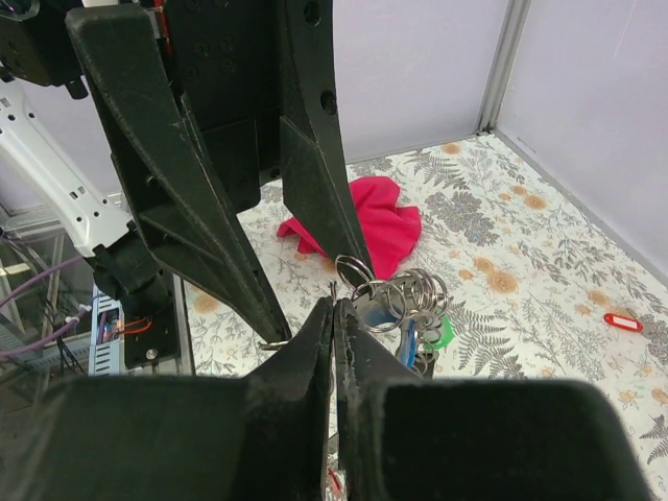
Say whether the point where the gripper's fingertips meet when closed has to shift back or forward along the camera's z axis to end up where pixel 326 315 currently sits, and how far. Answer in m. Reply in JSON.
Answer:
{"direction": "back", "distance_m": 0.027}

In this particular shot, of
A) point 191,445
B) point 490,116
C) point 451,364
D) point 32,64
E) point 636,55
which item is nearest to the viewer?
point 191,445

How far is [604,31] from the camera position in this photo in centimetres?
64.5

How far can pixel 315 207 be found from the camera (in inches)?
7.15

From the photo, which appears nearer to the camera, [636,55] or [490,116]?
[636,55]

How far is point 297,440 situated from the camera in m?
0.05

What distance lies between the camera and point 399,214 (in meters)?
0.71

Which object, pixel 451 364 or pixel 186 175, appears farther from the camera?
pixel 451 364

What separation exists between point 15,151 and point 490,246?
0.65 metres

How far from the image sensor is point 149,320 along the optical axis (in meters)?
0.57

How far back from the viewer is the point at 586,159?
74.2 centimetres

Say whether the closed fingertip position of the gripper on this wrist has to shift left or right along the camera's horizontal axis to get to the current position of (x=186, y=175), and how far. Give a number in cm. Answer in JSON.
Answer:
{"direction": "left", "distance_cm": 5.1}

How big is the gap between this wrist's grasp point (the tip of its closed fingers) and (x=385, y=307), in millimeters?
38

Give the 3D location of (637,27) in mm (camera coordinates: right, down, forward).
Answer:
(442, -336, 598)

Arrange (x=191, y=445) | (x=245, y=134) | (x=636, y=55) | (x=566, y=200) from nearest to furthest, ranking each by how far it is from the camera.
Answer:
1. (x=191, y=445)
2. (x=245, y=134)
3. (x=636, y=55)
4. (x=566, y=200)

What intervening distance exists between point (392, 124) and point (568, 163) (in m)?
0.36

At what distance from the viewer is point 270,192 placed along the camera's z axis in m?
0.78

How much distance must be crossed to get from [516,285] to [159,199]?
58.2cm

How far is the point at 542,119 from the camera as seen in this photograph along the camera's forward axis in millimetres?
814

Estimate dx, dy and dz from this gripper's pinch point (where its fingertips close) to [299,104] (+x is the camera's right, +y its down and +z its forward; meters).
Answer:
(-0.015, -0.078, 0.012)

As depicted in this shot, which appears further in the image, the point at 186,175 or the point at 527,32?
the point at 527,32

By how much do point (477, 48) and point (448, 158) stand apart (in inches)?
8.95

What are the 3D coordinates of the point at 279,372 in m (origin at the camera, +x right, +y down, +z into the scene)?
(-0.012, 0.023, 0.081)

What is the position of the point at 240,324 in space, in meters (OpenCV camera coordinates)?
(-0.139, 0.098, 0.584)

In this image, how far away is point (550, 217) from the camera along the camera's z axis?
730 millimetres

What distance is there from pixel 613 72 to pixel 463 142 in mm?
298

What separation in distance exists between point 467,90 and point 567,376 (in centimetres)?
63.6
